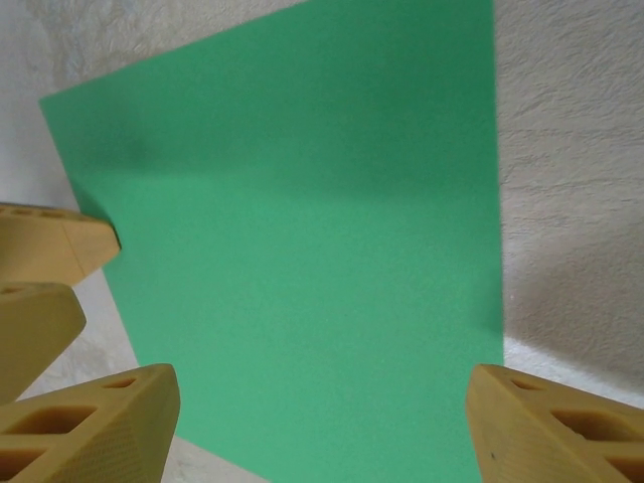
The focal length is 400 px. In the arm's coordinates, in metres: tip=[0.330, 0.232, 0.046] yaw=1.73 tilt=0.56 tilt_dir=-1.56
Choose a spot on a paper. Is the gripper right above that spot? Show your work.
Paper: at (303, 231)
Going straight down, the gripper lands at: (382, 313)
Gap right in the picture ≈ -0.028 m
Gap up in the picture ≈ 0.021 m
Picture right, in the arm's axes = (cos(yaw), sin(yaw)) = (cos(1.73), sin(1.73)) = (-0.159, 0.987)
Picture up, in the arm's axes = (-sin(yaw), cos(yaw)) = (-0.987, -0.159)
Move = gap right × picture right + gap up × picture up = -0.028 × (-0.159, 0.987) + 0.021 × (-0.987, -0.159) = (-0.016, -0.031) m
New position = tip + move = (0.330, 0.232) + (-0.016, -0.031) = (0.314, 0.201) m
Length of the move = √((-0.016)² + (-0.031)²) = 0.035 m
Lined up (within 0.02 m)? 0.035 ≥ 0.02, so no
